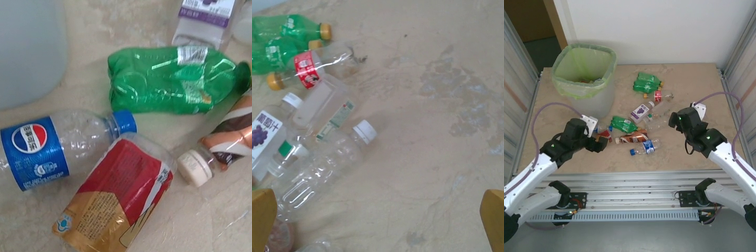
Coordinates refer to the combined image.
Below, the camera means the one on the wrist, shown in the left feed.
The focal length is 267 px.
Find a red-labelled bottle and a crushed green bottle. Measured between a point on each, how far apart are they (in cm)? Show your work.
Red-labelled bottle: pixel (112, 207), depth ≈ 19.0 cm
Crushed green bottle: pixel (177, 77), depth ≈ 25.7 cm
Offset in the image plane ≈ 12.6 cm
Depth offset = 25.7 - 19.0 = 6.7 cm
Distance = √(offset in the image plane² + depth offset²) = √(12.6² + 6.7²) = 14.3 cm
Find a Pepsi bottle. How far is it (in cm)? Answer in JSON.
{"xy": [34, 156], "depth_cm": 20.5}
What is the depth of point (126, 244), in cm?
19.4
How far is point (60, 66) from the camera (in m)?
0.265
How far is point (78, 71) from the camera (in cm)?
30.0
